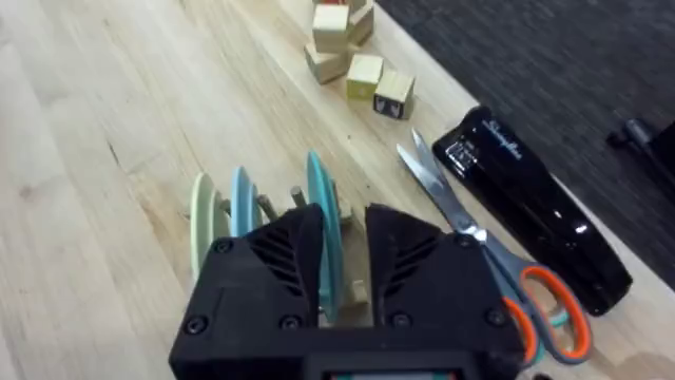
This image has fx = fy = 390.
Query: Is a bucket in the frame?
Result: no
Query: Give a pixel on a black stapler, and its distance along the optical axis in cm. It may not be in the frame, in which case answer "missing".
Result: x=538, y=206, 28.3cm
